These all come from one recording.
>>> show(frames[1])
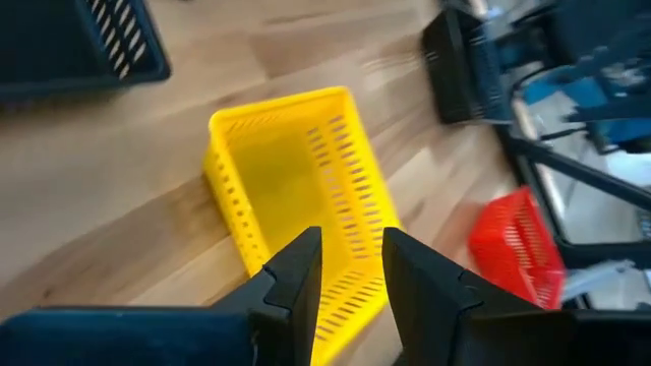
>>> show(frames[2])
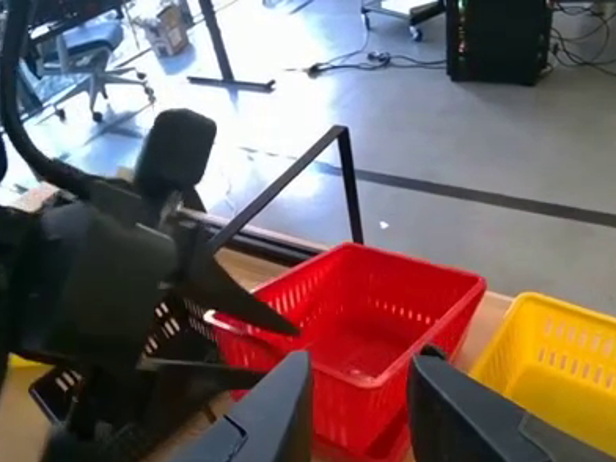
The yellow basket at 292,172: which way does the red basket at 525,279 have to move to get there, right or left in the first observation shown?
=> left
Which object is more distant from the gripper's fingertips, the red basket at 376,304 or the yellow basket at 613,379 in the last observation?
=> the red basket
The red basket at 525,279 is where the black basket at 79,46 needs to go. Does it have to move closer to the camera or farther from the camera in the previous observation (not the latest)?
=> farther
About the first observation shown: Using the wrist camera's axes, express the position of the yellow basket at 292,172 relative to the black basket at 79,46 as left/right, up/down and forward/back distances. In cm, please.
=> right 11.3 centimetres, down 6.9 centimetres and forward 8.0 centimetres
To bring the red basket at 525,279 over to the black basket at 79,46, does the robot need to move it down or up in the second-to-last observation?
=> up
